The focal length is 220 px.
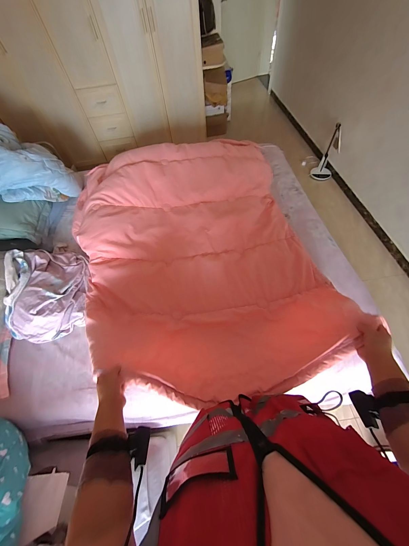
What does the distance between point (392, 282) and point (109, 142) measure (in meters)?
2.74

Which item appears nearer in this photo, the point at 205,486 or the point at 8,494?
the point at 205,486

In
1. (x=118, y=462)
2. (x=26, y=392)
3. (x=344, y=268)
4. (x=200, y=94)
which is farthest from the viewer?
(x=200, y=94)

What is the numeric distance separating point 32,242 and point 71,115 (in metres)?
1.48

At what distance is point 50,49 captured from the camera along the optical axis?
1660mm

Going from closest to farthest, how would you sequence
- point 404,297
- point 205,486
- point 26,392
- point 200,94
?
point 205,486 < point 26,392 < point 404,297 < point 200,94

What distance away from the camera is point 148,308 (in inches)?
40.82

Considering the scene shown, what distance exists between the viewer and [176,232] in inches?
49.19

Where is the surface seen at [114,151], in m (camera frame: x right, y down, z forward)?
(-0.949, -1.277, 2.289)

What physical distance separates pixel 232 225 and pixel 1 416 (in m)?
1.36

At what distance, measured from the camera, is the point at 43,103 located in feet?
6.19

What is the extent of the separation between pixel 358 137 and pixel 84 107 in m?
2.34

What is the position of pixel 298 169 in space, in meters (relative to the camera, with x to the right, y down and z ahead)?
(0.973, -1.069, 2.262)

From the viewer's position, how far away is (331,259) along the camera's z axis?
1.16m

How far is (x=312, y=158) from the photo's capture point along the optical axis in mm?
2213

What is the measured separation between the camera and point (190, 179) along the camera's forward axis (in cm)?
131.0

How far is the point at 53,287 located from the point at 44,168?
0.77 metres

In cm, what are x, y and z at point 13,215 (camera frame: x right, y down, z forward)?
(-107.2, -32.4, 122.0)

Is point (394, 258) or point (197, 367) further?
point (394, 258)

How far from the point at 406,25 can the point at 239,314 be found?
1.91 meters

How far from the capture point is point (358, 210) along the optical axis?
183.8 centimetres

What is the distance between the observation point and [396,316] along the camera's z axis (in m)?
1.41

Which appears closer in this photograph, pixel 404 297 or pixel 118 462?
pixel 118 462
